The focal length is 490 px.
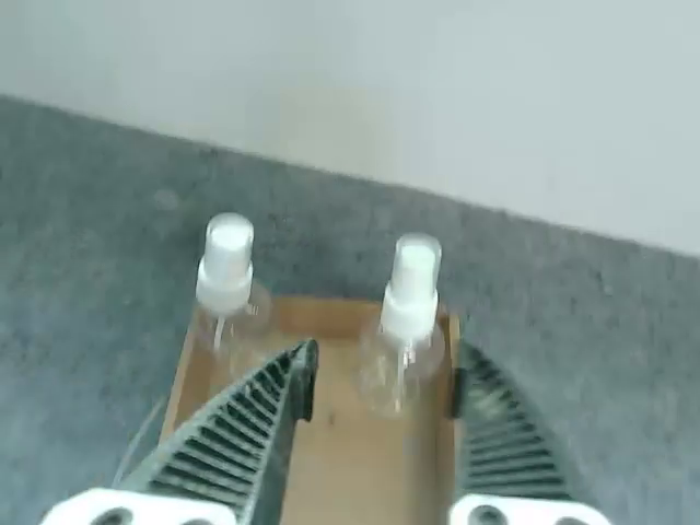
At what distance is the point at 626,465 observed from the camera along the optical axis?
0.29m

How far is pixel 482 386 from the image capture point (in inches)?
4.14

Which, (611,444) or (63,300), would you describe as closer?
(611,444)

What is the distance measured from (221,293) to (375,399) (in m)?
0.13

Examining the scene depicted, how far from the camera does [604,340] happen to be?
326 millimetres

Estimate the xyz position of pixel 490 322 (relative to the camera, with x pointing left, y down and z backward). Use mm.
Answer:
(-86, 40, -331)

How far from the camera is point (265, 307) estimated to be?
243mm

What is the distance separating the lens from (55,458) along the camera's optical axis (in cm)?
28.7

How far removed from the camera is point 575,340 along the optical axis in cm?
32.6

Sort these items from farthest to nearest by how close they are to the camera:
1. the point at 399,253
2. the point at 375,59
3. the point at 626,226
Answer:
the point at 626,226
the point at 375,59
the point at 399,253

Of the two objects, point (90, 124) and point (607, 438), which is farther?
point (90, 124)

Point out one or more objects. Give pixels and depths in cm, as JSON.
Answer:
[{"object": "pale wall", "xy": [438, 86], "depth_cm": 29.6}]

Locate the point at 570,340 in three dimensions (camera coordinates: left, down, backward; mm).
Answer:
(-137, 51, -326)

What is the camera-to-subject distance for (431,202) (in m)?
0.38

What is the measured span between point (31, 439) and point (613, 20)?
15.36 inches

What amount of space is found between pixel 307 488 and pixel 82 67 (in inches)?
13.28

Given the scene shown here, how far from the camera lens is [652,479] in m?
0.28

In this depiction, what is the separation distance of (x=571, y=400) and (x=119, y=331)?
292 millimetres
